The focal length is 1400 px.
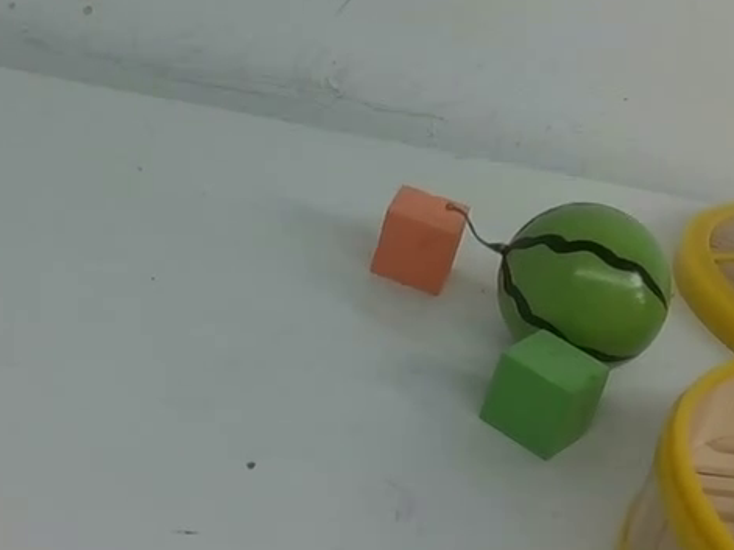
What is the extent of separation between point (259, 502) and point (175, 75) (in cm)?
36.9

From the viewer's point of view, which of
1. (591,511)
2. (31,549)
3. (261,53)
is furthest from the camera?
(261,53)

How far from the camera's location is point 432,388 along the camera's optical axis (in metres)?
0.605

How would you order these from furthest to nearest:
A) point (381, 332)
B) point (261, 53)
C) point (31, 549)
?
point (261, 53) → point (381, 332) → point (31, 549)

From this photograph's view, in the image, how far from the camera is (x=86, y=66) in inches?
31.76

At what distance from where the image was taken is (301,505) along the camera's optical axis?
20.31 inches

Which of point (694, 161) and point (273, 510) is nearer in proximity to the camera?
point (273, 510)

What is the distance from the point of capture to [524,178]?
0.837 meters

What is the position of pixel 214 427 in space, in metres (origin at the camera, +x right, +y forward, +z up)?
(-0.059, 0.544, -0.059)

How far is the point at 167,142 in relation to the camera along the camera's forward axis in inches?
29.94

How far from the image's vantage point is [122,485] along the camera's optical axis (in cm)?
50.0

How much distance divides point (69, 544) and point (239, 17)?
15.99 inches

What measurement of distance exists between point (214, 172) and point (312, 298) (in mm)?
124

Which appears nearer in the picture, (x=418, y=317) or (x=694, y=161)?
(x=418, y=317)

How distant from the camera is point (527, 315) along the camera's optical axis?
0.619 meters

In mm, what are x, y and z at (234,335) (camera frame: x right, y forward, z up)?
(-57, 604, -26)

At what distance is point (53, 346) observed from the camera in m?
0.563

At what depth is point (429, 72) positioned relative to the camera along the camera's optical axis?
82.4 cm

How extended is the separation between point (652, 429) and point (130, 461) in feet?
0.774

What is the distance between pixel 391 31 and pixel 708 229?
210mm

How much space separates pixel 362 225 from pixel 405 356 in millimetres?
121

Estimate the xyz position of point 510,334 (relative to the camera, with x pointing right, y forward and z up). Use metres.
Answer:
(0.067, 0.665, -0.028)

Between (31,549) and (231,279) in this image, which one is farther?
(231,279)
